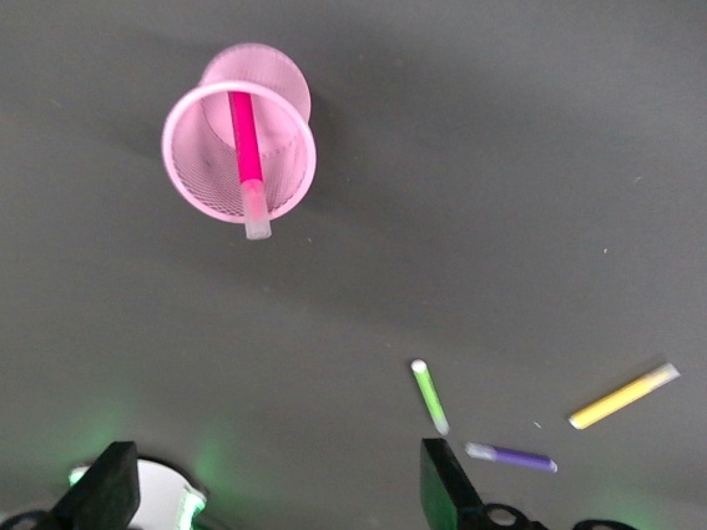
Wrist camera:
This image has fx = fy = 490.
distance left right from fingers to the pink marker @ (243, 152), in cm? Left by 3.2 cm.
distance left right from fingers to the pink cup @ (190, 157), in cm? Left by 6.9 cm.
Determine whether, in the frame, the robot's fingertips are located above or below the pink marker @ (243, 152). Below.
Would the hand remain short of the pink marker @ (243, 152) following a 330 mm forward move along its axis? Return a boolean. False
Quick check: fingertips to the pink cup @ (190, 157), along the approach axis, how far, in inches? About 6.3 in.
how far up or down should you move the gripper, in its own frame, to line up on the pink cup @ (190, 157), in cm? Up by 13.3 cm.
